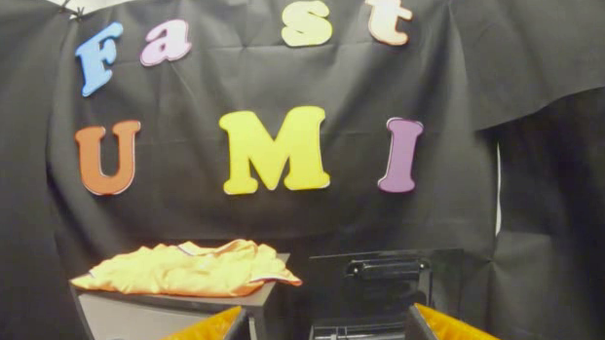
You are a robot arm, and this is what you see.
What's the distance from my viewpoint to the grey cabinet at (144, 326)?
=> 41.6 cm.
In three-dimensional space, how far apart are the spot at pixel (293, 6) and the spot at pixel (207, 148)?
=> 72.3 cm.
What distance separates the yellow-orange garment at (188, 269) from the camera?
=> 50.6 cm.
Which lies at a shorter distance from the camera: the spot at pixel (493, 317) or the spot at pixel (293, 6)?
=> The spot at pixel (493, 317).
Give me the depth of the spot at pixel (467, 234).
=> 97.4 cm.
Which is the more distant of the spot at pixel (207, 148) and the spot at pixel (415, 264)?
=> The spot at pixel (207, 148).
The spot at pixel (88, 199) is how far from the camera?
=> 105.0 cm.
